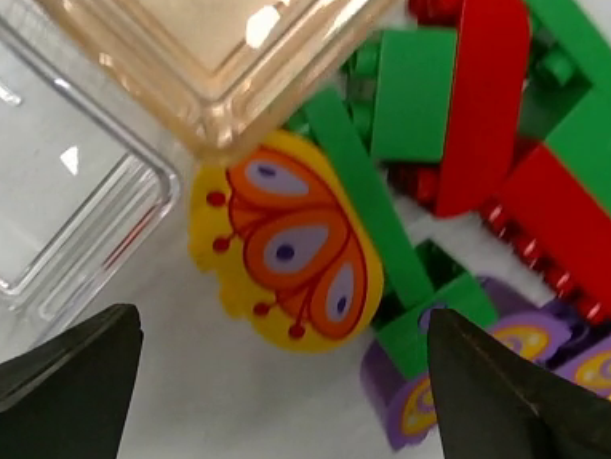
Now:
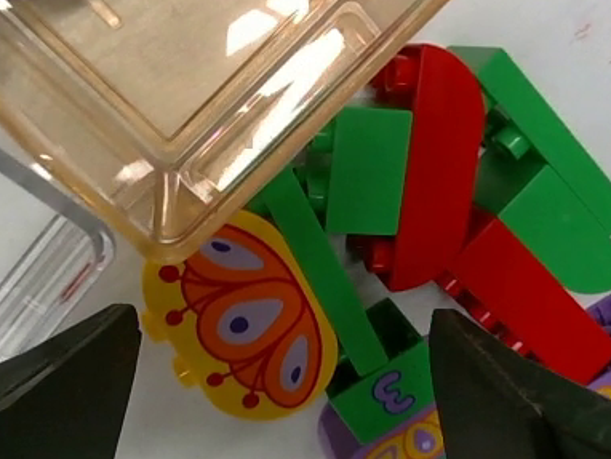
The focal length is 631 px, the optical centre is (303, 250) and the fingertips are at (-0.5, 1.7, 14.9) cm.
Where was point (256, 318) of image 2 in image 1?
[302, 246]
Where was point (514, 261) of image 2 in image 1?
[560, 189]
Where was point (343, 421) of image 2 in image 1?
[388, 355]
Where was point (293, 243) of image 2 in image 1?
[339, 169]
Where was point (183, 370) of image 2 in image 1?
[229, 300]
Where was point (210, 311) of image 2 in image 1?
[256, 238]
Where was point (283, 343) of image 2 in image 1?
[329, 272]
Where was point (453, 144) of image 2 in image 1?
[498, 68]
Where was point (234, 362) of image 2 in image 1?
[280, 291]
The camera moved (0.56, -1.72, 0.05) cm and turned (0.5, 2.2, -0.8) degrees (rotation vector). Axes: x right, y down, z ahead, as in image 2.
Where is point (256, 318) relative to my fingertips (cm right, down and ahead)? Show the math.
Same point in image 1: (302, 246)
Lens distortion: small
With the camera's turn undone = (302, 246) rotated by (-0.5, -2.2, 0.8) degrees = (278, 251)
Disparity in y = 251 − 318 = -67 px
Pixels from centre = 251 − 250 = 1 px
Depth = (focal length × move down − pixels from centre × move ahead) / disparity = (631 × (-1.72) − 1 × 0.05) / (-67) = (-1085.32 − 0.05) / (-67) = -1085.37 / (-67) = 16.2 cm
Right of the camera = (x − centre x) × depth / focal length = (256 − 303) × 16.2 / 631 = -1.2 cm
Down from the camera = (y − centre y) × depth / focal length = (318 − 250) × 16.2 / 631 = 1.7 cm
From the fingertips = (right, down, depth) − fingertips = (-1.2, 1.7, 16.2) − (-0.5, 1.7, 14.9) = (-0.7, 0.0, 1.3) cm
Between the fingers? maybe
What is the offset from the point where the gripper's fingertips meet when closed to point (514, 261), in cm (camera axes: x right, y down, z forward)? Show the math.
Same point in image 1: (560, 189)
Lens distortion: small
With the camera's turn undone = (560, 189) rotated by (-0.5, -2.2, 0.8) degrees = (533, 199)
Disparity in y = 199 − 261 = -62 px
Pixels from centre = 199 − 250 = -51 px
Depth = (focal length × move down − pixels from centre × move ahead) / disparity = (631 × (-1.72) − (-51) × 0.05) / (-62) = (-1085.32 − (-2.55)) / (-62) = -1082.77 / (-62) = 17.5 cm
Right of the camera = (x − centre x) × depth / focal length = (514 − 303) × 17.5 / 631 = 5.9 cm
Down from the camera = (y − centre y) × depth / focal length = (261 − 250) × 17.5 / 631 = 0.3 cm
From the fingertips = (right, down, depth) − fingertips = (5.9, 0.3, 17.5) − (-0.5, 1.7, 14.9) = (6.4, -1.4, 2.6) cm
Between the fingers? no
